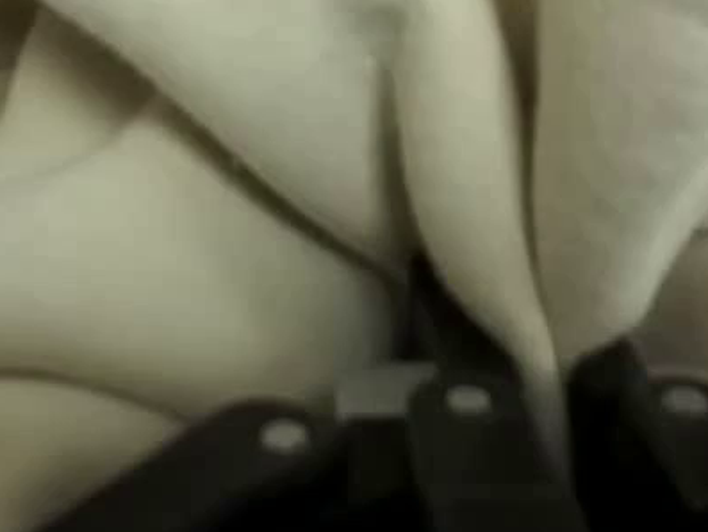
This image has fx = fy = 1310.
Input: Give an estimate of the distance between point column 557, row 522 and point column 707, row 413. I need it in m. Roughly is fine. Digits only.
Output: 0.03
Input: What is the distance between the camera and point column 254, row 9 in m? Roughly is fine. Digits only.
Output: 0.14
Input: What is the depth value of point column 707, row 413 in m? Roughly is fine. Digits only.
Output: 0.13
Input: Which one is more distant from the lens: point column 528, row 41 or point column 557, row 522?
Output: point column 528, row 41
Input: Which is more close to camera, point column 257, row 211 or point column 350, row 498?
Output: point column 350, row 498
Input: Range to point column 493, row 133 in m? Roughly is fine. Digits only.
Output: 0.14
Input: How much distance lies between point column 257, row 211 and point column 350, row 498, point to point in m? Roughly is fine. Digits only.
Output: 0.04
